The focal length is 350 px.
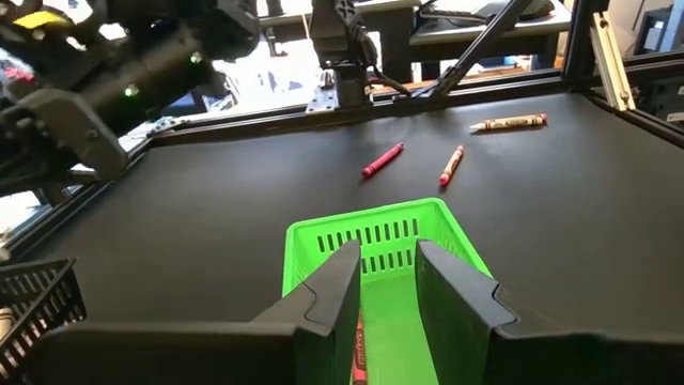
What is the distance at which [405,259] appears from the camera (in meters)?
0.27

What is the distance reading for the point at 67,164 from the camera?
22.3 centimetres

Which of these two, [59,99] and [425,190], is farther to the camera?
[425,190]

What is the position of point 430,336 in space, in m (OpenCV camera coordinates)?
(0.022, 0.036, 0.088)

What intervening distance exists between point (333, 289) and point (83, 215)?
1.598 ft

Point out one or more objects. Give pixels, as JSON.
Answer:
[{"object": "red crayon", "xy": [358, 348]}]

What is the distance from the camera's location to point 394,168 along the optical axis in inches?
16.68

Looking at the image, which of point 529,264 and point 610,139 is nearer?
point 529,264

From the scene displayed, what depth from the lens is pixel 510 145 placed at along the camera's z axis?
42.9 cm

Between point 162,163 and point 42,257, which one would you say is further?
point 162,163

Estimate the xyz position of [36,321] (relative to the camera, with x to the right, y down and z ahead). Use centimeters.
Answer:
(-20.1, 8.2, 22.4)

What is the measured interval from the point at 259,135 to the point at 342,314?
21.62 inches

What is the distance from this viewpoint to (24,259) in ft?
1.18

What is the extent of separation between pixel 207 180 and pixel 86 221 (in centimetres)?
14.9

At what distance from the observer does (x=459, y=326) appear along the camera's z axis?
0.224 feet

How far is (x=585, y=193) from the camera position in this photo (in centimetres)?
33.1

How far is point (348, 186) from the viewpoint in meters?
0.40

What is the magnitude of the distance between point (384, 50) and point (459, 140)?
0.49 meters
